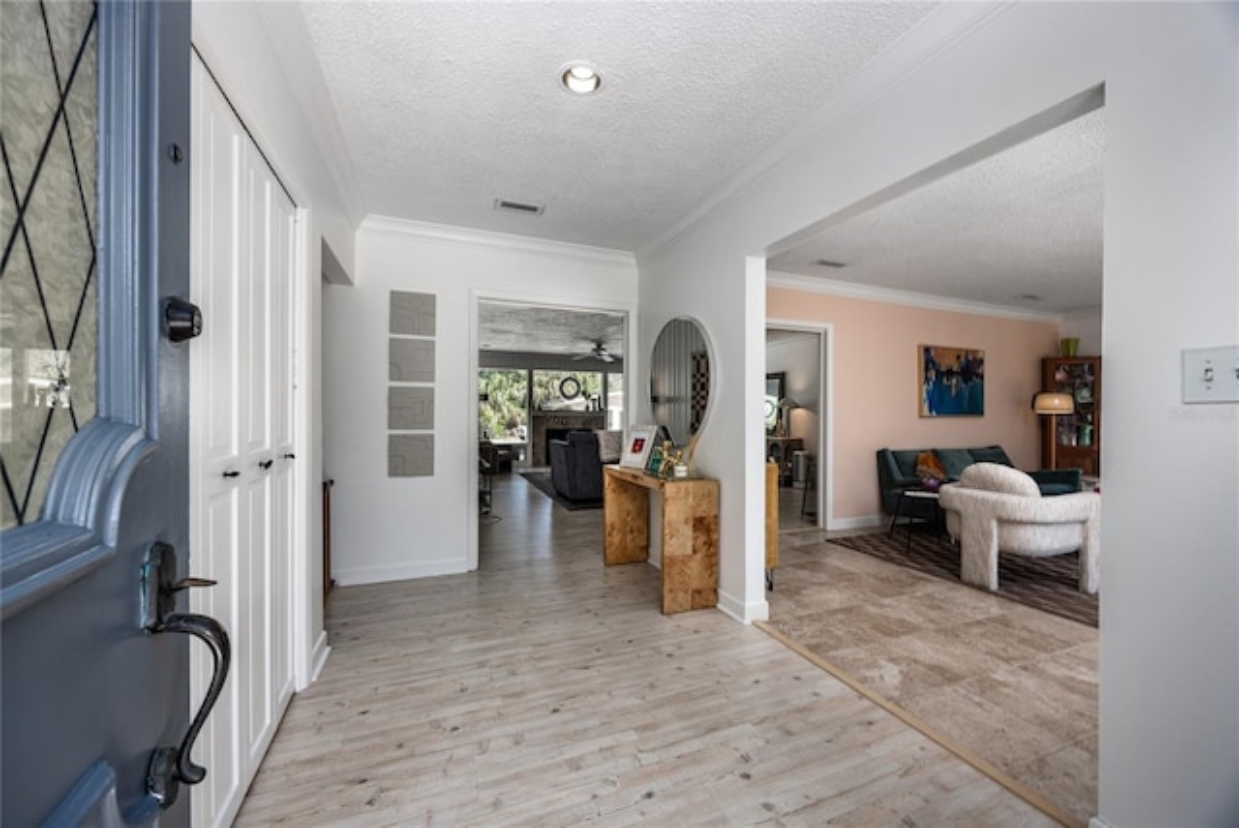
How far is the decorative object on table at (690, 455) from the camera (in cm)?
342.6
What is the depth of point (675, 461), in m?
3.357
